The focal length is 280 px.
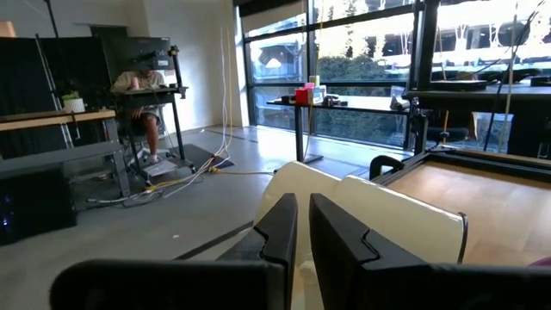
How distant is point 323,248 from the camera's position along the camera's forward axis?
0.09 metres

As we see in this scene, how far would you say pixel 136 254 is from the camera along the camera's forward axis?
1.77 meters

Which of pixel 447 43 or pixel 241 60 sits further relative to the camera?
pixel 241 60

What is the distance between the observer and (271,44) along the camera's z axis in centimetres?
457.3

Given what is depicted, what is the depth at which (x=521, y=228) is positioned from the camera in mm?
429

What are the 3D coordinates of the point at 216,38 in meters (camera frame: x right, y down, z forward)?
(-1.058, -2.062, 4.784)

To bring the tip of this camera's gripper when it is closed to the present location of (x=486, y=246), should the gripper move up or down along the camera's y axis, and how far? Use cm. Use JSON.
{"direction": "down", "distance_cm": 10.8}

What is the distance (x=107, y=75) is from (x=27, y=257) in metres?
1.61

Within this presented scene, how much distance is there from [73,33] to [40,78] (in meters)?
1.86

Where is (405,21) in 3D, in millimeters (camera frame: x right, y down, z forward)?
(1430, -1529, 3085)

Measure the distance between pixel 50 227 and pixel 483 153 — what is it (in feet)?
9.10

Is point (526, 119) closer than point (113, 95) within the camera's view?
Yes

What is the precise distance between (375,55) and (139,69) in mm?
2722

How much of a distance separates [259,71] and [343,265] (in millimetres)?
5120

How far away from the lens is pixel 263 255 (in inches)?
2.37

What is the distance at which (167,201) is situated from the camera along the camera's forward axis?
8.086 feet

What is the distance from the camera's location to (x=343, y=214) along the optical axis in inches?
3.30

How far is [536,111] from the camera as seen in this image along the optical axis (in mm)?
814

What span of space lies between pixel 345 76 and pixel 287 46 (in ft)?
3.69

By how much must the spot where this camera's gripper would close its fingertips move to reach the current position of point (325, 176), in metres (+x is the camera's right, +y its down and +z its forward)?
(0.033, -0.002, 0.142)

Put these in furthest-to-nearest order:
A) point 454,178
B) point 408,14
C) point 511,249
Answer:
point 408,14 → point 454,178 → point 511,249

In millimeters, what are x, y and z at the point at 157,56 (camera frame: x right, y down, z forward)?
(-1234, -1045, 2850)

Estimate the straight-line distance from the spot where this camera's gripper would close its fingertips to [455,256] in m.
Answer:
0.14

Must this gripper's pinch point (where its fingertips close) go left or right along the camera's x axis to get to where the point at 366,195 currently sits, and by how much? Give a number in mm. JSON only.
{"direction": "right", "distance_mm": 61}

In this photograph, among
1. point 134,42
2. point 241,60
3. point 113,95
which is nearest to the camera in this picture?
point 113,95

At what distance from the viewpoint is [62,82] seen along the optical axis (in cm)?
240.2

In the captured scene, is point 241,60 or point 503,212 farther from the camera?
point 241,60
